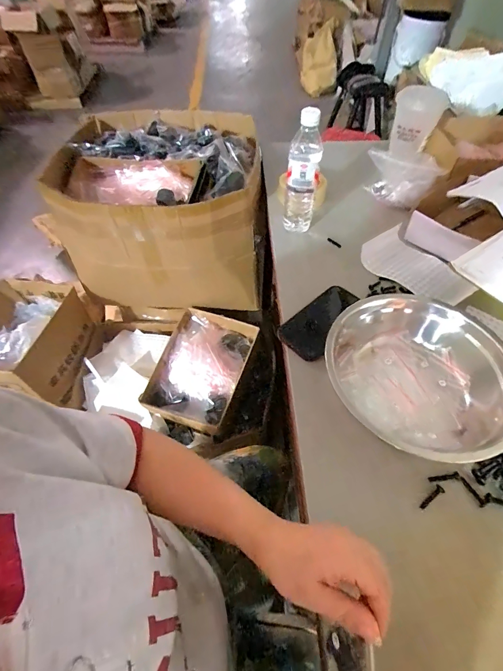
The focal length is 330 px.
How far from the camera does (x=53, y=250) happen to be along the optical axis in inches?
79.38

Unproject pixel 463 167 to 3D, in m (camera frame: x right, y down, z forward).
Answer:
(0.474, -0.377, 0.745)

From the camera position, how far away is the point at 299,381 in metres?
0.594

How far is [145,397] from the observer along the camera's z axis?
888 mm

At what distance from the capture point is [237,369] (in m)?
0.941

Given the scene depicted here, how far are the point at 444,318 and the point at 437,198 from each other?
41.4 cm

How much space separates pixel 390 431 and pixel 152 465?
0.304 metres

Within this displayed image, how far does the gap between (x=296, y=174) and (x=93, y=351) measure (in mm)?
798

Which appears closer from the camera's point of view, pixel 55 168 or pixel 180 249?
pixel 180 249

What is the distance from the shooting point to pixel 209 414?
0.904 metres

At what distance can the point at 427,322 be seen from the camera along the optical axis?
493 mm

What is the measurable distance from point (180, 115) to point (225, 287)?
21.76 inches

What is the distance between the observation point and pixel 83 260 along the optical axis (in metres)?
0.920

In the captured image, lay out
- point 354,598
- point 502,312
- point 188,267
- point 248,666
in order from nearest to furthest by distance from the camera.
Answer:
point 354,598, point 248,666, point 502,312, point 188,267

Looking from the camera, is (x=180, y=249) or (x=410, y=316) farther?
(x=180, y=249)

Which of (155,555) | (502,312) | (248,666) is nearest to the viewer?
(155,555)

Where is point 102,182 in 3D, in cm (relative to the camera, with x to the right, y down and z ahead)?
(-40.9, -41.9, 91.1)

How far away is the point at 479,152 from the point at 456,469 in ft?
2.670

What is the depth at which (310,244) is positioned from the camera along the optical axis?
0.719 meters

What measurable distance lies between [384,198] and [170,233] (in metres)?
0.502

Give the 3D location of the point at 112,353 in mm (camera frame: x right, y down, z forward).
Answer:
(-441, 57, 1054)

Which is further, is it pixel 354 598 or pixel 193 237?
pixel 193 237

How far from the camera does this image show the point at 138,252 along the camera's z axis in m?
0.826
